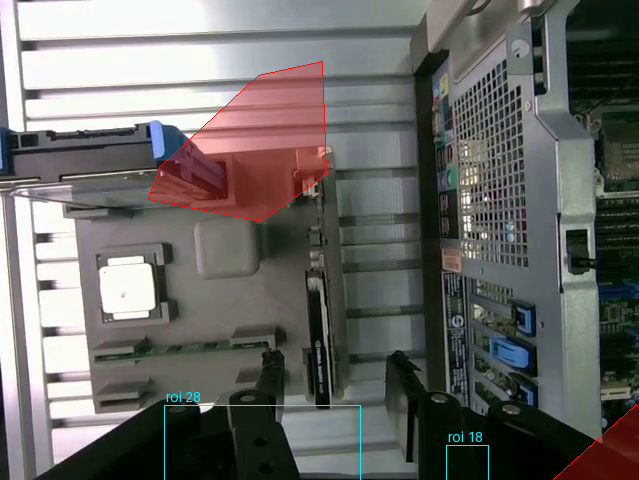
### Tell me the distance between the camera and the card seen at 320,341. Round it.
About 0.26 meters

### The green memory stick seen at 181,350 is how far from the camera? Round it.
About 0.31 meters

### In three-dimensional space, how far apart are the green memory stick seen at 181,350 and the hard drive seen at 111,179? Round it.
About 0.17 meters

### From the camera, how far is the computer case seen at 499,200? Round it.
About 0.22 meters

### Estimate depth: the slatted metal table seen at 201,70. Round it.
About 0.33 meters

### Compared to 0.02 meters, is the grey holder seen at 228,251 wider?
Yes

